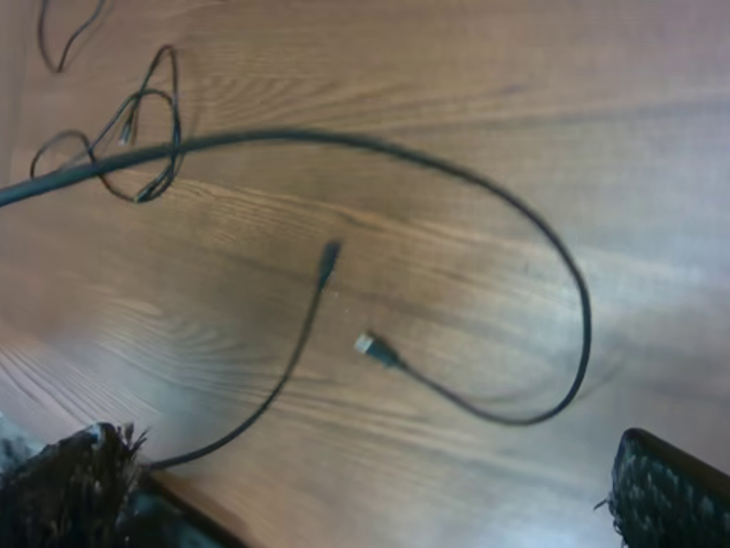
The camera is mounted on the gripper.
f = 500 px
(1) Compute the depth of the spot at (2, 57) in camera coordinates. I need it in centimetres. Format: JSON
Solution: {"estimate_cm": 80.0}
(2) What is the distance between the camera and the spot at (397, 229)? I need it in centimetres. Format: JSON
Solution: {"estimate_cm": 44.3}
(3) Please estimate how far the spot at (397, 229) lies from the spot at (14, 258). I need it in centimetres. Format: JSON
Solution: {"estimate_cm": 70.8}
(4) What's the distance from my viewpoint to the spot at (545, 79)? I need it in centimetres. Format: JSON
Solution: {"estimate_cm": 37.9}
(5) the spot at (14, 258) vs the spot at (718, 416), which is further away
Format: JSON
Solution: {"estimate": "spot at (14, 258)"}
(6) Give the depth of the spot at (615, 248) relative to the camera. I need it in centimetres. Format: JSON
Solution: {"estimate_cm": 34.9}
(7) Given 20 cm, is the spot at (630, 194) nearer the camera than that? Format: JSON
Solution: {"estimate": false}
